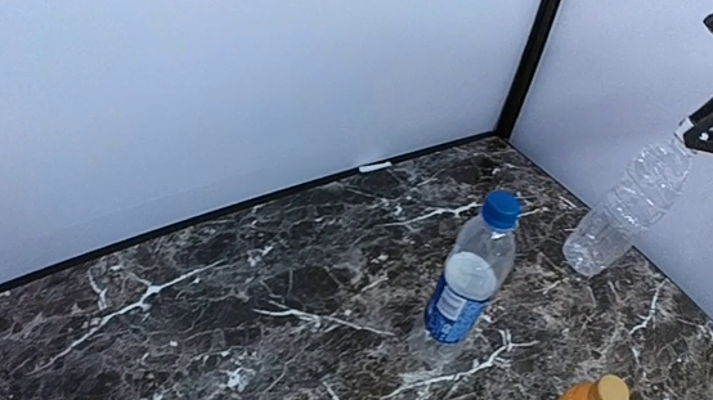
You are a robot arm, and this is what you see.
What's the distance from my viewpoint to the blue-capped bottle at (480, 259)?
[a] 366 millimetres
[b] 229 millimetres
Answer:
a
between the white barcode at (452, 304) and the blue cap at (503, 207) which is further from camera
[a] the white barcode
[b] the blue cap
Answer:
a
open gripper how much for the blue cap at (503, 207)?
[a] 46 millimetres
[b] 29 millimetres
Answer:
b
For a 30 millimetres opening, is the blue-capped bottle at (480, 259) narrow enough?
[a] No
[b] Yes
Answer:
a
